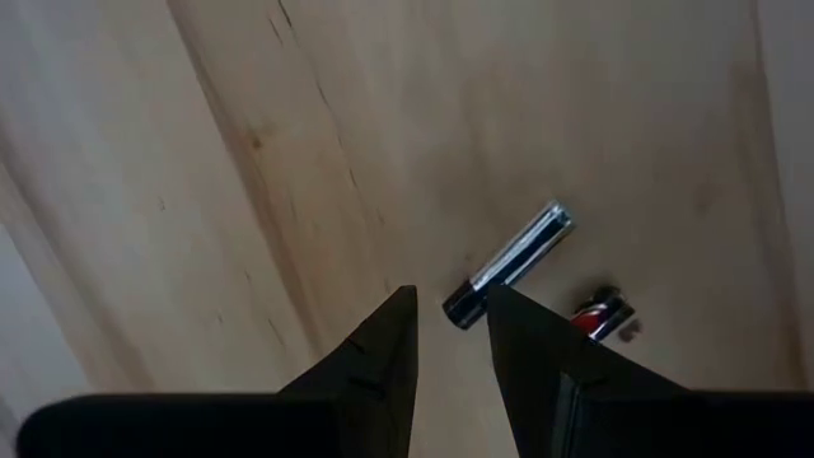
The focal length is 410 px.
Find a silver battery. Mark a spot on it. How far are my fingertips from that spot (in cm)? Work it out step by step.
Where the fingertips would meet: pixel (448, 304), depth ≈ 11.0 cm
Silver battery: pixel (510, 265), depth ≈ 11.5 cm
Forward = object depth − fingertip depth = 11.5 − 11.0 = 0.5 cm
Right of the fingertips ≈ 1.8 cm
Down from the fingertips ≈ -1.0 cm
Straight-line distance = √(forward² + right² + down²) = √(0.5² + 1.8² + (-1.0)²) = 2.1 cm
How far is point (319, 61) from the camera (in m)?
0.111
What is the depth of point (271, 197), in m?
0.124
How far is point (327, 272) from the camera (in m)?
0.127
